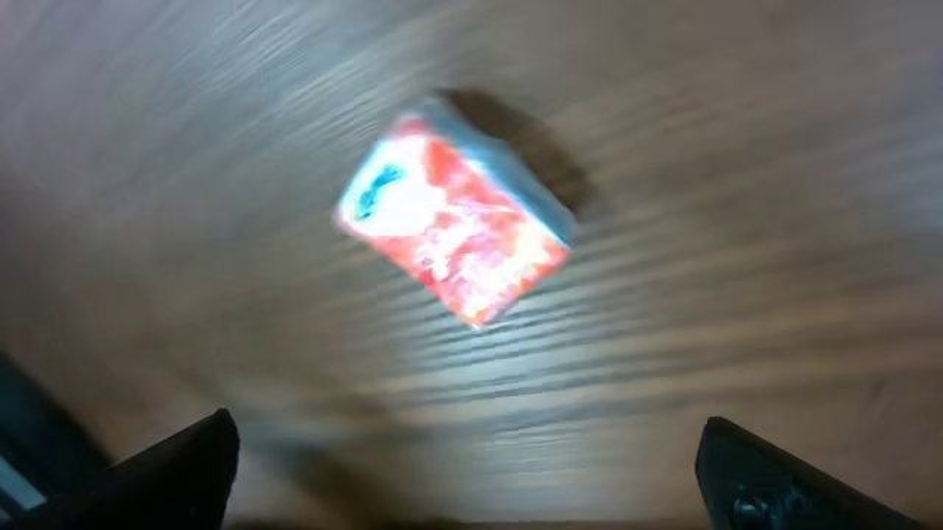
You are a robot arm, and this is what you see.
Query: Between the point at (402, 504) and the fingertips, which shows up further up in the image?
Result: The fingertips.
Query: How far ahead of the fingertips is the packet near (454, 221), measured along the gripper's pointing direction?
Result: 2.8 in.
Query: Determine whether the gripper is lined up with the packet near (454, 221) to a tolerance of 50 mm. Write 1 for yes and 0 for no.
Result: 1
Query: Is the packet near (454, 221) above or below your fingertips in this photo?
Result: Above.
